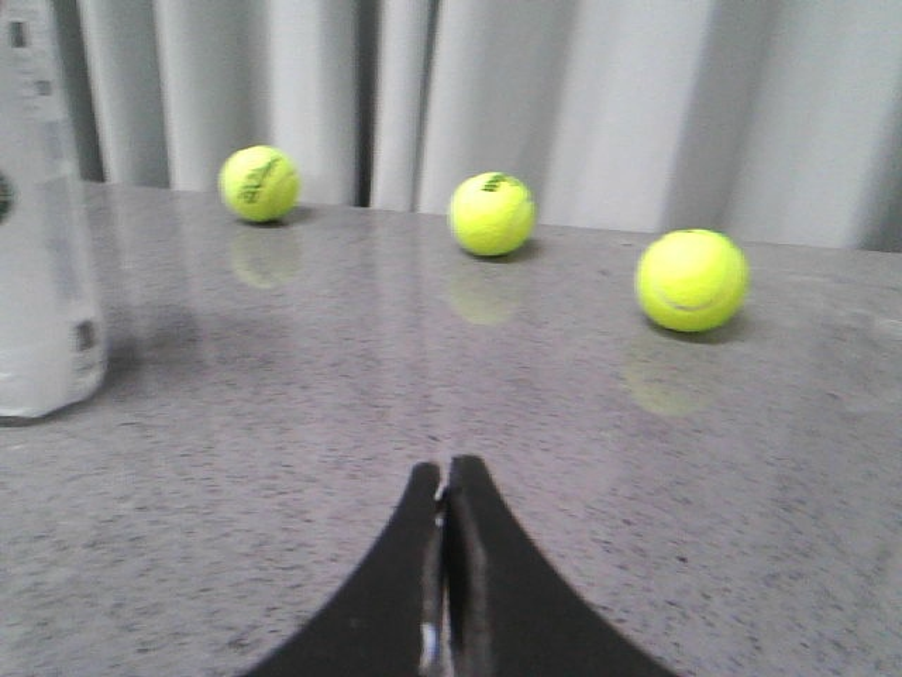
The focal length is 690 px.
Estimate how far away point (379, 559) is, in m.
0.082
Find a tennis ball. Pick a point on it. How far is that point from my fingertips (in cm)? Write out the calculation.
Where the fingertips would meet: at (464, 512), depth ≈ 11.7 cm
Tennis ball: at (694, 271), depth ≈ 42.3 cm
Ahead = object depth - fingertip depth = 42.3 - 11.7 = 30.6 cm
Right of the fingertips ≈ 14.7 cm
Down from the fingertips ≈ -6.3 cm
Distance = √(ahead² + right² + down²) = √(30.6² + 14.7² + (-6.3)²) = 34.5 cm
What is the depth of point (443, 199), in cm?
66.3
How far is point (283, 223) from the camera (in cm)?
62.3
